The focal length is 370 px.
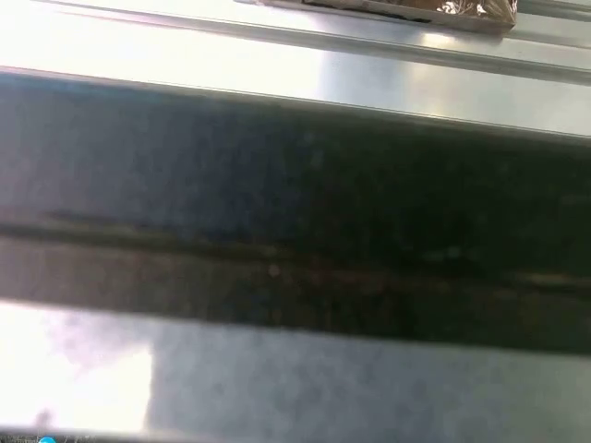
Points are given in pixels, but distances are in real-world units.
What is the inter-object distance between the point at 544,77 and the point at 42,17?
284 millimetres

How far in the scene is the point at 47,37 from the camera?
195 millimetres

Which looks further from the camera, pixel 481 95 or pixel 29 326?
pixel 481 95

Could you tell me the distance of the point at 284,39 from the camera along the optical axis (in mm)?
204

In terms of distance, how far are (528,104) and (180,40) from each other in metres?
0.200

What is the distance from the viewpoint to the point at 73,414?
157 millimetres

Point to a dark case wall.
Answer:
(296, 231)

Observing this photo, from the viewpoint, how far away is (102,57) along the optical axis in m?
0.196

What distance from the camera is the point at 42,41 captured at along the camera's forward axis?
195 mm

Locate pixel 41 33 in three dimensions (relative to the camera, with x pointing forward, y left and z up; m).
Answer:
(0.195, 0.136, 0.103)

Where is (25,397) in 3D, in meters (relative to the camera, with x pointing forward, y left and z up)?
(0.157, 0.116, -0.075)

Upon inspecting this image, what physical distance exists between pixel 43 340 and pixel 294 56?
0.187 m

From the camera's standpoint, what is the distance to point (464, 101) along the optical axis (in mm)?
206

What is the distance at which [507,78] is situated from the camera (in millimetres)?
209

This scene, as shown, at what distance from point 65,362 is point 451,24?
0.262 m

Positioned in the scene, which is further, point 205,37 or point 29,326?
point 205,37

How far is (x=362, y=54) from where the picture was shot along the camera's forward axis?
20.6 centimetres

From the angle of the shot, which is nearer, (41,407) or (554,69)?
(41,407)
